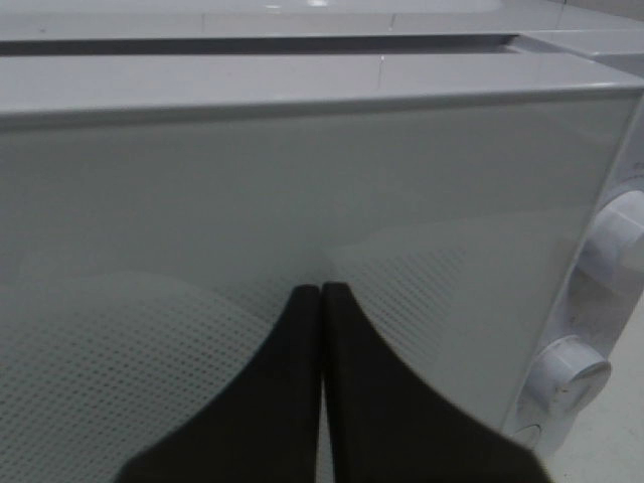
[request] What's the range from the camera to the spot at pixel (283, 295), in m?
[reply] Around 0.123 m.
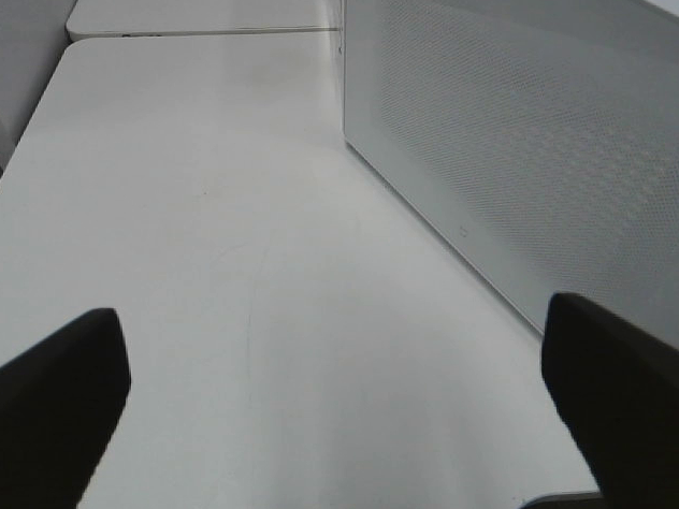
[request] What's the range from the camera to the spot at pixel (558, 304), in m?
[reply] Around 0.117 m.
